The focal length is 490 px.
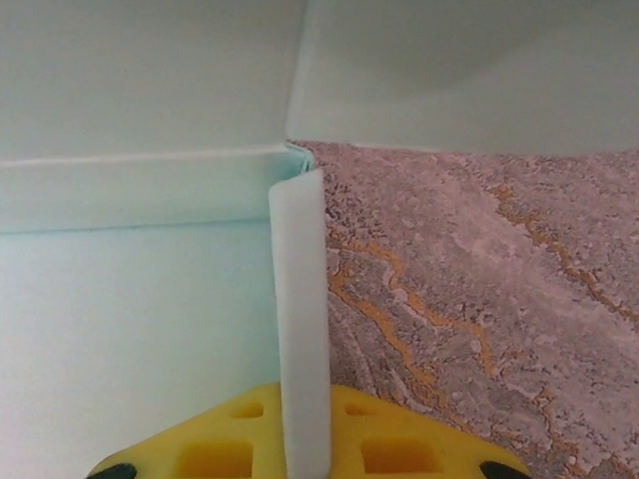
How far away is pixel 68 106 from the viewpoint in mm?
99

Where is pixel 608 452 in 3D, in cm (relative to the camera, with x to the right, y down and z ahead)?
(6.5, 4.8, 11.1)

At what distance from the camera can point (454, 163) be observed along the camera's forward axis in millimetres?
112

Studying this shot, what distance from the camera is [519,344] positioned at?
0.111 metres

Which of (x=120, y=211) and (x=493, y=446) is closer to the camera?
(x=493, y=446)

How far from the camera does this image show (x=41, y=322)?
0.094 meters

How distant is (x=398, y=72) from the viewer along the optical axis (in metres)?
0.111

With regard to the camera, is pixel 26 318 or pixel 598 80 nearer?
pixel 26 318

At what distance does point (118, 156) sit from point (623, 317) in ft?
0.391

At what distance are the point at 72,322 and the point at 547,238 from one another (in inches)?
4.15

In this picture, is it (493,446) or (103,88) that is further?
(103,88)

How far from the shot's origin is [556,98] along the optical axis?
11.6cm

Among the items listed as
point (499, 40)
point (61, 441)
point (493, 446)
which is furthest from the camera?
point (499, 40)

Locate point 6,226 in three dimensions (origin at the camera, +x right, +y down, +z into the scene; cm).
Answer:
(-6.4, -0.3, 9.6)

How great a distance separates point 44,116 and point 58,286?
0.036m

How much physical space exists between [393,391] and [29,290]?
7.8cm

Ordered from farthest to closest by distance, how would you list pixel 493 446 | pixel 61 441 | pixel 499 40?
pixel 499 40
pixel 61 441
pixel 493 446

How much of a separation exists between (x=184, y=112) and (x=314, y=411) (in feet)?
0.227

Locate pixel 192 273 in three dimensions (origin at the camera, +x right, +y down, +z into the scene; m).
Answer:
(-0.026, 0.007, 0.099)

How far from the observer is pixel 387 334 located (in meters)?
0.106

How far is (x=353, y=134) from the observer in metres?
0.109

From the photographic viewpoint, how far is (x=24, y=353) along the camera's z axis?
0.306 ft

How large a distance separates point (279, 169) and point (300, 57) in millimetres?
27
